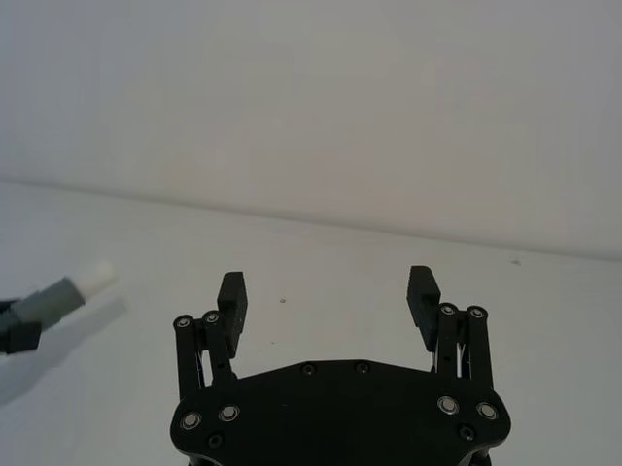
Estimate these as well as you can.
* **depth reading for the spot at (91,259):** 38.4 cm
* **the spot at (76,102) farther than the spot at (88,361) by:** 19.3 cm
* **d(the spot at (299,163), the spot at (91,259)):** 24.4 cm
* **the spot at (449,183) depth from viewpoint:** 42.0 cm
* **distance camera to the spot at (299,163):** 44.9 cm
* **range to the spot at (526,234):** 43.0 cm
